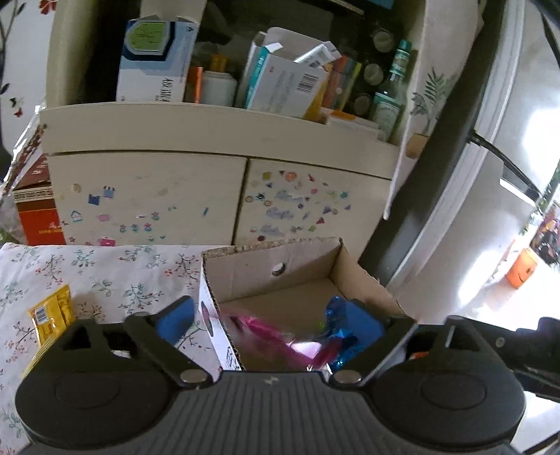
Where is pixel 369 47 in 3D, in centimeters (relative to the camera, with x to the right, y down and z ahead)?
(16.0, -31.5, 31.7)

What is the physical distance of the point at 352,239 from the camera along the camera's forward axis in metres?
0.459

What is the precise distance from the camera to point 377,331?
10.9 centimetres

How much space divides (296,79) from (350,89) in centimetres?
15.3

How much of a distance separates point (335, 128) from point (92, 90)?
33.9 centimetres

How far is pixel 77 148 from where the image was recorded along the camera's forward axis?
22.9cm

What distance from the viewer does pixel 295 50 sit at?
0.229 meters

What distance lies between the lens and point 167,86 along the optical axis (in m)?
0.241

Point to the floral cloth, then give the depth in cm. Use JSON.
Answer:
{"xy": [105, 273], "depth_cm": 28.4}

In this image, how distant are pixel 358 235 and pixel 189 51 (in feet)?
1.302

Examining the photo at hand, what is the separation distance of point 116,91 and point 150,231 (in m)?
0.199

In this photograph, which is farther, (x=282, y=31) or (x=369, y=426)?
(x=282, y=31)

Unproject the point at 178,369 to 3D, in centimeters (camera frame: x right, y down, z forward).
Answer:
(-2.6, 3.6, 6.3)

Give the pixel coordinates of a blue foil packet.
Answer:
(336,336)

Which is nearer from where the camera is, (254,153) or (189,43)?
(189,43)

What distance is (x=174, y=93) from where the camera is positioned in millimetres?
249

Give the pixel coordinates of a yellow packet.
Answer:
(51, 315)

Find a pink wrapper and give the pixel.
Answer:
[273,336]

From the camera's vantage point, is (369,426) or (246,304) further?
(246,304)

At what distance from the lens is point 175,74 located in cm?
23.5

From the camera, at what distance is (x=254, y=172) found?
1.057 feet
